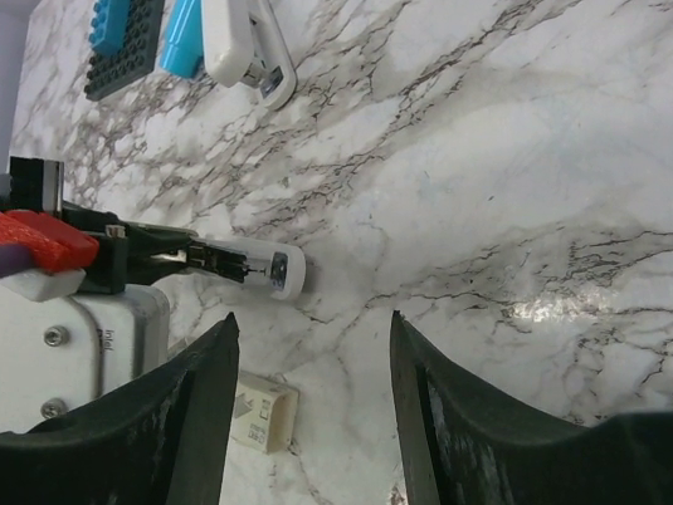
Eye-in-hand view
- What is the depth value of the spot at pixel (272, 44)?
- 31.7 centimeters
- Check whether the distance from the camera to the spot at pixel (393, 426) is below 9 centimeters.
- no
- The spot at pixel (11, 220) or the spot at pixel (440, 229): which one is nearer the camera?
- the spot at pixel (11, 220)
- Work out whether the spot at pixel (279, 504) or the spot at pixel (544, 173) is the more distant one.
- the spot at pixel (279, 504)
- How far back from the lens is the spot at pixel (502, 163)?
- 21.0 centimeters
- Tell me how far it is between the spot at pixel (393, 426) and the spot at pixel (272, 44).
- 24.1 centimeters
